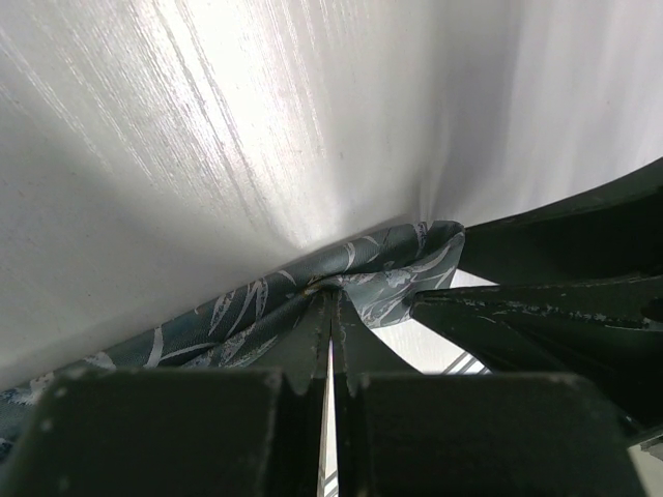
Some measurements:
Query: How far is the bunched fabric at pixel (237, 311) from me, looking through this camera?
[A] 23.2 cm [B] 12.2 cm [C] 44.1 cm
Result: [B] 12.2 cm
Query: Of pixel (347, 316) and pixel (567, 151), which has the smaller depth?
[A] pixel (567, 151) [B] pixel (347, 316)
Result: [B] pixel (347, 316)
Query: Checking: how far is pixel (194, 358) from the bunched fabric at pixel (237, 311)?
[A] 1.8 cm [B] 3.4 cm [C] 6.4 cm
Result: [A] 1.8 cm
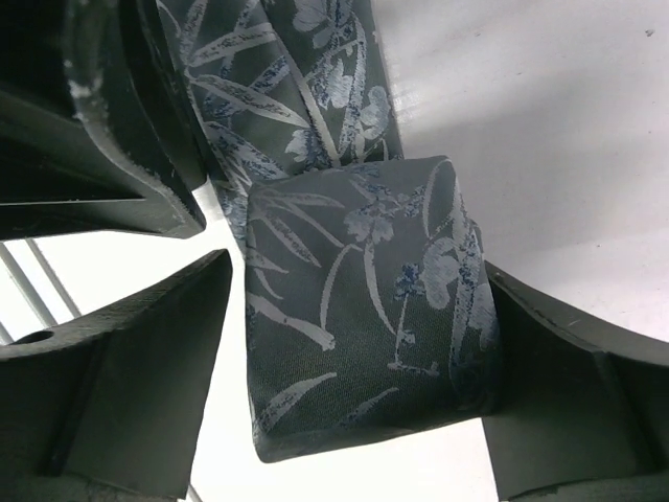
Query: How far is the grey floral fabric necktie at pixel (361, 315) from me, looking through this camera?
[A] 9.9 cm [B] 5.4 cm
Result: [A] 9.9 cm
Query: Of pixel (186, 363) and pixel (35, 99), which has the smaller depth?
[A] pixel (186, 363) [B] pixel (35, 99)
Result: [B] pixel (35, 99)
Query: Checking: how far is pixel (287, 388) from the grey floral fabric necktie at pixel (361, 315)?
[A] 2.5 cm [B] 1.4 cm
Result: [A] 2.5 cm
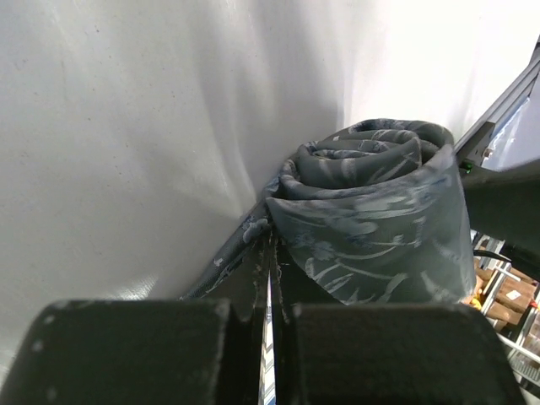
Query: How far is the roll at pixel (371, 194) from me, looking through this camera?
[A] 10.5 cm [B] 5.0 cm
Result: [A] 10.5 cm
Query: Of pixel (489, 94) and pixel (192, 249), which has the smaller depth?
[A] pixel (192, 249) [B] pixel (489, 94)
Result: [A] pixel (192, 249)
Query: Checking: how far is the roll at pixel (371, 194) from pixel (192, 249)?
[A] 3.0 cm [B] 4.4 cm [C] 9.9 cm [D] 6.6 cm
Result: [D] 6.6 cm
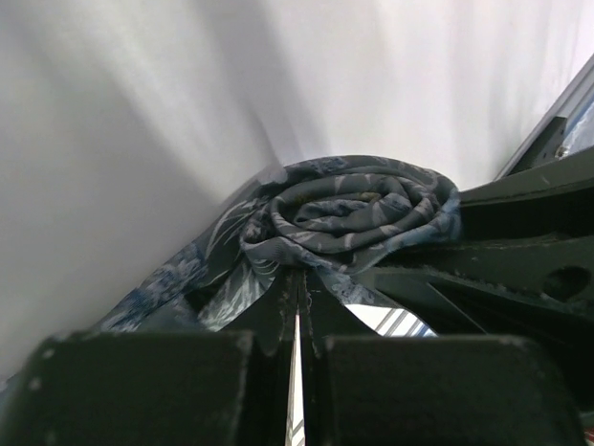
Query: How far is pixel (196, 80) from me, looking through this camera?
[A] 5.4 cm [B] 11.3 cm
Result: [B] 11.3 cm
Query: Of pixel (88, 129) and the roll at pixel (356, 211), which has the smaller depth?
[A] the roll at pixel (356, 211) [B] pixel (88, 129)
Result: [B] pixel (88, 129)
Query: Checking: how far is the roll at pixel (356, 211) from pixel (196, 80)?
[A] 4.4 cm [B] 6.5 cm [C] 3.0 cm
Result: [B] 6.5 cm
